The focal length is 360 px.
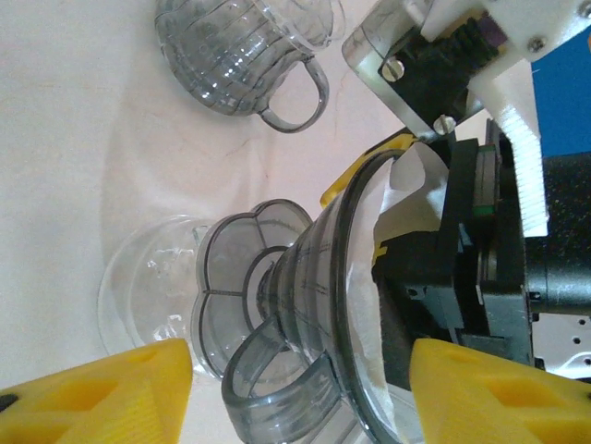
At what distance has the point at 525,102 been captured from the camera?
0.092m

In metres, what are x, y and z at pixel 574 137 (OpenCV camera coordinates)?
(0.444, -0.134, 0.572)

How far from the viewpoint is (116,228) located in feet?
0.724

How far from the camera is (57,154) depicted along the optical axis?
0.203 m

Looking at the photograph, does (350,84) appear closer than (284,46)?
No

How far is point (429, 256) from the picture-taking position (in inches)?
4.20

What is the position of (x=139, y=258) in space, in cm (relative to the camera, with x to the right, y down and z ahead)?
(-9.9, 2.3, 22.8)

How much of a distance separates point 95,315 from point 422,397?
187 mm

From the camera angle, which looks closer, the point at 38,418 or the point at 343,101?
the point at 38,418

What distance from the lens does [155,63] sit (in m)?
0.258

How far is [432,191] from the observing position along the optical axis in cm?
12.9

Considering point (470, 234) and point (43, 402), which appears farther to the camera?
point (470, 234)

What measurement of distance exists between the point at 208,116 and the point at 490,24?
0.768 feet

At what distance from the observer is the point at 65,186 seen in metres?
0.203

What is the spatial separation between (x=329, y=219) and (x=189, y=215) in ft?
0.571

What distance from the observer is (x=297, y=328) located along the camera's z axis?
11.7 cm
